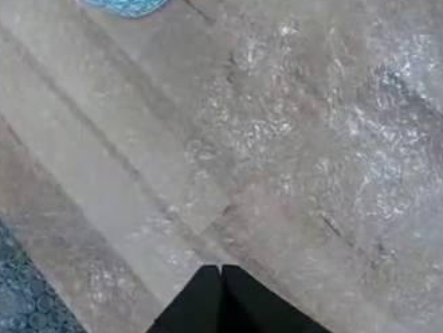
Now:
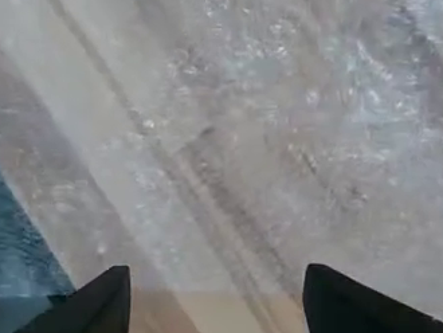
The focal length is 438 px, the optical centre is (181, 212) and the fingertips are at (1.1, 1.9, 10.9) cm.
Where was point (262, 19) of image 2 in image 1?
[265, 102]
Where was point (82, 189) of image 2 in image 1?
[119, 277]
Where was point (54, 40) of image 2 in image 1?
[80, 146]
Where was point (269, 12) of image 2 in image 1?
[270, 96]
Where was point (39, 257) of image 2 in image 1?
out of view
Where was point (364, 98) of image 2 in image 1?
[372, 158]
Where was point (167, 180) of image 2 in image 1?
[196, 259]
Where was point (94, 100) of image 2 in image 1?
[122, 193]
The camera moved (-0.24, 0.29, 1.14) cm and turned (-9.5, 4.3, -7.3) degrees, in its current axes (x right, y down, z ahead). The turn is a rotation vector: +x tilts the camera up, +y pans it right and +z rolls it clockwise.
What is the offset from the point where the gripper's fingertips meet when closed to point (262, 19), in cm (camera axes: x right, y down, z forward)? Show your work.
In image 1: (265, 102)
Lens distortion: small, but the shift is too small to rely on once the turn is undone
Estimated depth ≈ 21.5 cm
Right of the camera = (x - centre x) * depth / focal length = (262 - 181) * 21.5 / 438 = 4.0 cm
Down from the camera = (y - centre y) * depth / focal length = (19 - 212) * 21.5 / 438 = -9.5 cm
Offset = (right, down, depth) - fingertips = (4.0, -9.5, 21.5) - (1.1, 1.9, 10.9) = (2.9, -11.4, 10.6) cm
Between the fingers? no
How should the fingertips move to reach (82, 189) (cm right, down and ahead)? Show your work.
In image 1: (119, 277)
Lens distortion: small
Corrected for the turn = (119, 277) rotated by (9.5, -4.3, 7.3) degrees = (83, 194)
Shift in y = 194 - 189 = 5 px, too small to triangulate
Estimated depth ≈ 25.2 cm
Right of the camera = (x - centre x) * depth / focal length = (82 - 181) * 25.2 / 438 = -5.7 cm
Down from the camera = (y - centre y) * depth / focal length = (189 - 212) * 25.2 / 438 = -1.3 cm
Offset = (right, down, depth) - fingertips = (-5.7, -1.3, 25.2) - (1.1, 1.9, 10.9) = (-6.8, -3.2, 14.3) cm
Between the fingers? no
